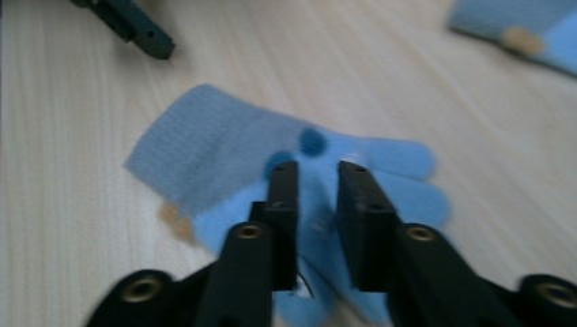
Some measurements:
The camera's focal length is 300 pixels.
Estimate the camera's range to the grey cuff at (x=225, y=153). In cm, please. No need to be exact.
It's roughly 13 centimetres from the lens.
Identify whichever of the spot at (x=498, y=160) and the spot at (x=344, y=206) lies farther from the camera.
The spot at (x=498, y=160) is the farther one.
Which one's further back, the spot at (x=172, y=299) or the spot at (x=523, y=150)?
That's the spot at (x=523, y=150).
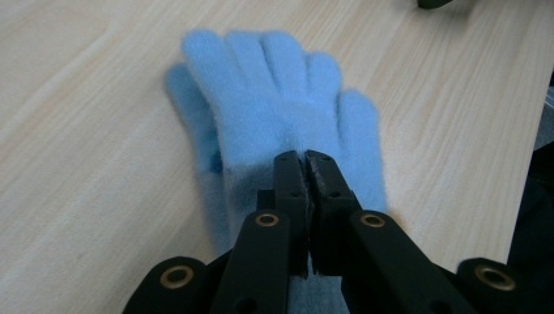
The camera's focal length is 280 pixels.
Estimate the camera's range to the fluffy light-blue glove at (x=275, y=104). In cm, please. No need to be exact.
It's roughly 12 centimetres from the lens.
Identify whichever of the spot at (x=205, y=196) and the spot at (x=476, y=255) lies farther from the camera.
The spot at (x=476, y=255) is the farther one.
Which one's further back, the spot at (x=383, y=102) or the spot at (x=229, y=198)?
That's the spot at (x=383, y=102).
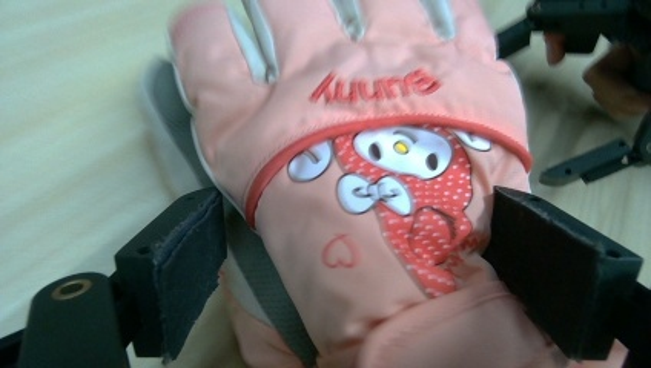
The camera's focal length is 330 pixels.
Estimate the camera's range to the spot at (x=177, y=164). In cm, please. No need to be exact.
It's roughly 13 centimetres from the lens.
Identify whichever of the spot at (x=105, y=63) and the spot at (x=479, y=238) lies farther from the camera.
The spot at (x=105, y=63) is the farther one.
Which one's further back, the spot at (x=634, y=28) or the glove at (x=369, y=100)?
That's the spot at (x=634, y=28).
